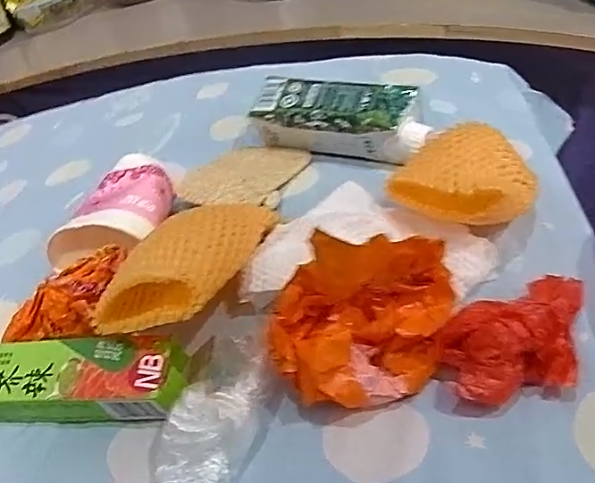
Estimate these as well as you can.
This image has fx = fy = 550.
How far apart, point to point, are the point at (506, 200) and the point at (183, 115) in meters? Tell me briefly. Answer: Approximately 0.340 meters.
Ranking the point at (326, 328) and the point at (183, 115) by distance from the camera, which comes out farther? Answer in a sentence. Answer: The farther one is the point at (183, 115).
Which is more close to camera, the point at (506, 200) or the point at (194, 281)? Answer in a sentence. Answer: The point at (194, 281) is in front.
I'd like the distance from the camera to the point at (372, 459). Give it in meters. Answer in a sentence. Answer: That's 0.229 meters.
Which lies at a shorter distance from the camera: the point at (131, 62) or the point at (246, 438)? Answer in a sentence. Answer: The closer one is the point at (246, 438).
